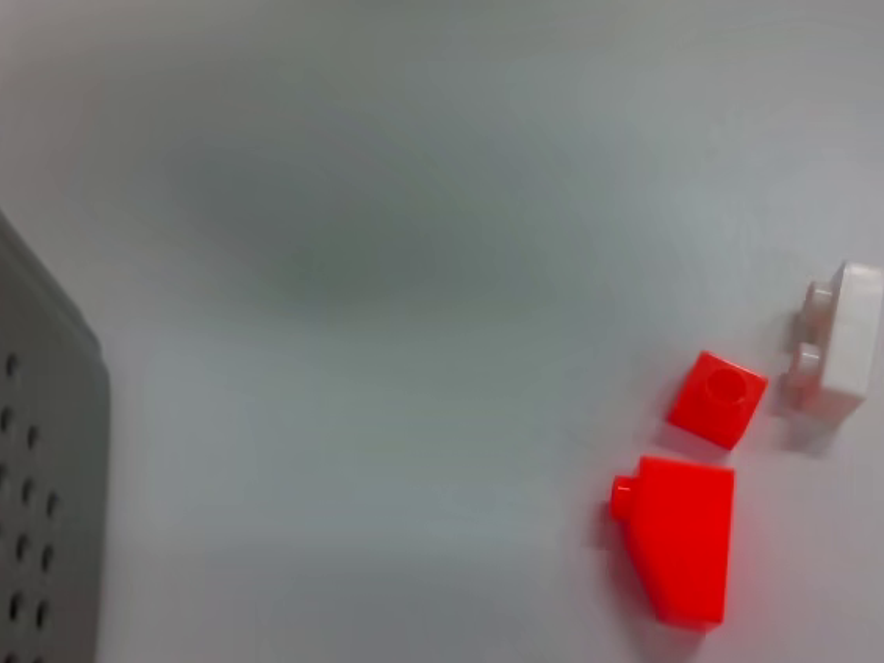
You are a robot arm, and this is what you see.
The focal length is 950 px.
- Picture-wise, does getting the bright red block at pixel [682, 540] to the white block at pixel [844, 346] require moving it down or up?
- up
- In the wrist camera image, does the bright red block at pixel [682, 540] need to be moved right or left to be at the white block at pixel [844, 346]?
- right
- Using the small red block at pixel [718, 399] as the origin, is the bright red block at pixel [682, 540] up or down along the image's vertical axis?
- down
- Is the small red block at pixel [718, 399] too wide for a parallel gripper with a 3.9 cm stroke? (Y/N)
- N
